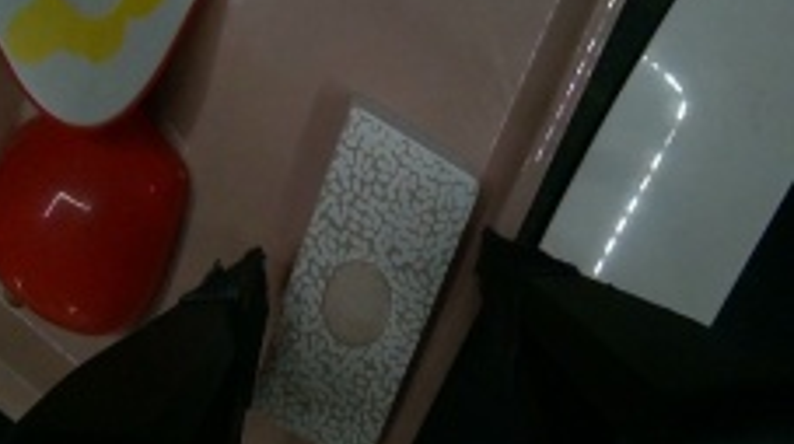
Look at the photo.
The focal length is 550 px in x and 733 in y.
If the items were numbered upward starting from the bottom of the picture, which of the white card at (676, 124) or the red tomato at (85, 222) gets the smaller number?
The red tomato

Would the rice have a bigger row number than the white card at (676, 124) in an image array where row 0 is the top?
Yes

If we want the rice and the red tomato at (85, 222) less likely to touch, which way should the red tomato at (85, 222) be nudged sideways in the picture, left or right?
Left

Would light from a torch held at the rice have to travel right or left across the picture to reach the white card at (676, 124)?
Right

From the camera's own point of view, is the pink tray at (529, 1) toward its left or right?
Right

